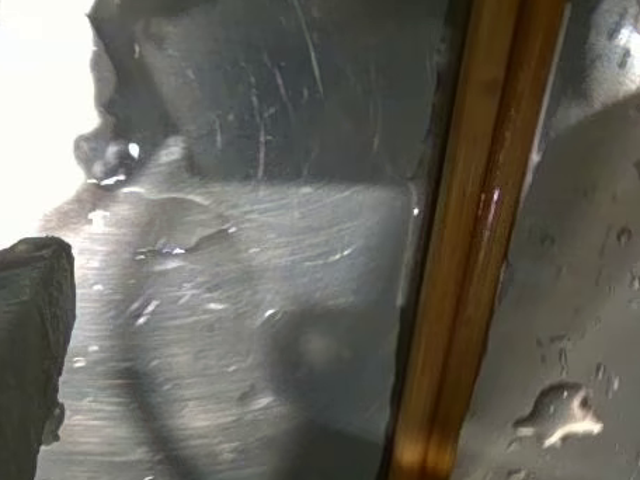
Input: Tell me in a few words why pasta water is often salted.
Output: To season the pasta
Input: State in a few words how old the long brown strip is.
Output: Can't tell from the photo
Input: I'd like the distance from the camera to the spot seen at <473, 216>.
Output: 6.8 inches
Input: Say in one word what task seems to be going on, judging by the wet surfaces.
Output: Washing
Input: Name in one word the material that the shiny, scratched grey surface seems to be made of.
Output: Metal
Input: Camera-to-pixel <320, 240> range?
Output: 7.1 inches
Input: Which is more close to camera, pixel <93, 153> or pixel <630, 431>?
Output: Pixel <93, 153>
